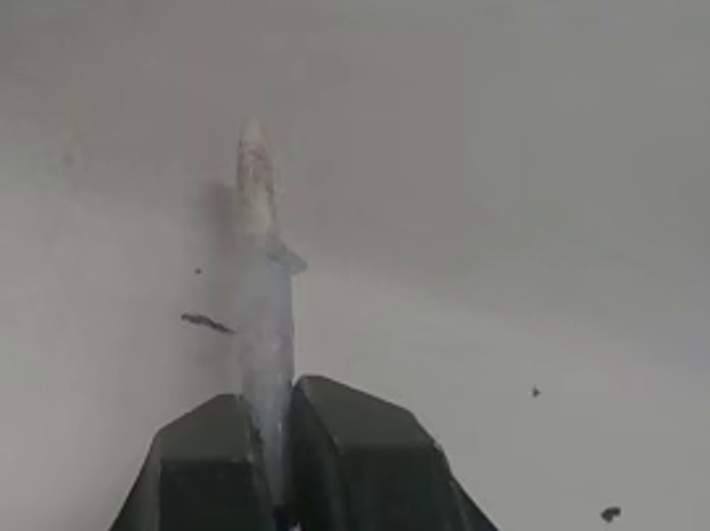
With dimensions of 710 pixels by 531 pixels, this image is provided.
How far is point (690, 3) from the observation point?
169 millimetres

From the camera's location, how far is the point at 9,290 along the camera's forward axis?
111 mm

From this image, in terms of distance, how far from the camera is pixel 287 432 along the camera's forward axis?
3.82 inches

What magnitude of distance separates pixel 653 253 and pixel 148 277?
64 mm

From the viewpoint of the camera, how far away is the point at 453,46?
5.95 inches

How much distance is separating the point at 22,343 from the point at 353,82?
5.9 cm

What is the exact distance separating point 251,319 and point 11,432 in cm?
2.9

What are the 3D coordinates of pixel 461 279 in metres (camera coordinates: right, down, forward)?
(0.012, 0.002, 0.127)

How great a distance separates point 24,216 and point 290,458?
0.157 ft

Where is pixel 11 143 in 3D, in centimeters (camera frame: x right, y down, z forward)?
(-4.2, -1.5, 12.4)

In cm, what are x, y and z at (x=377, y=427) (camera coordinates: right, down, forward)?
(0.2, 1.3, 8.3)

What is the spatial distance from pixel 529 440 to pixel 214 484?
48mm

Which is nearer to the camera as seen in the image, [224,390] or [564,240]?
[224,390]

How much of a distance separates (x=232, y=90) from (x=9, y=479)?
61 mm

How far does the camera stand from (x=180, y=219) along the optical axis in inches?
4.82

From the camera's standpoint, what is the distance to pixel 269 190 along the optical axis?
125 millimetres

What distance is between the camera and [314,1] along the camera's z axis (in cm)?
15.0

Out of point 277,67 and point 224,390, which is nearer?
point 224,390

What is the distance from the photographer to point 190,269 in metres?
0.118

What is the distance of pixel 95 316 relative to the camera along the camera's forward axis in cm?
11.2
